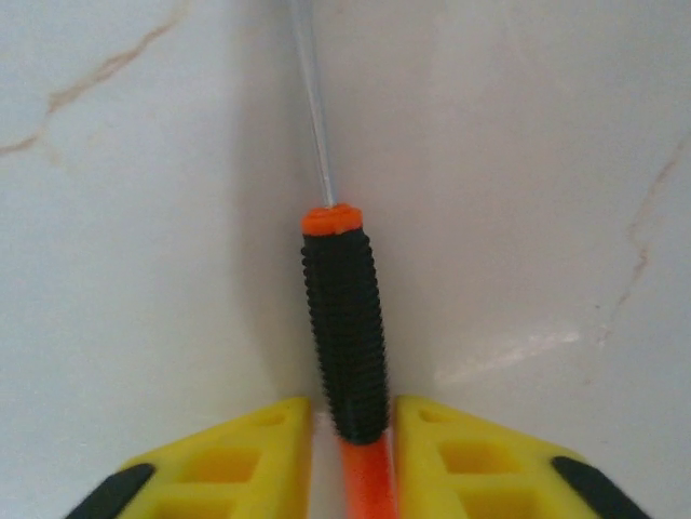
How far is the small screwdriver at column 346, row 325 from where the picture was taken (cm)? Just the number. 7.7
How far is point column 111, row 231 from where the picture was taken (cm)? Just the number. 7.7
How far is point column 293, row 28 from where the picture was taken (cm)? Just the number. 7.3
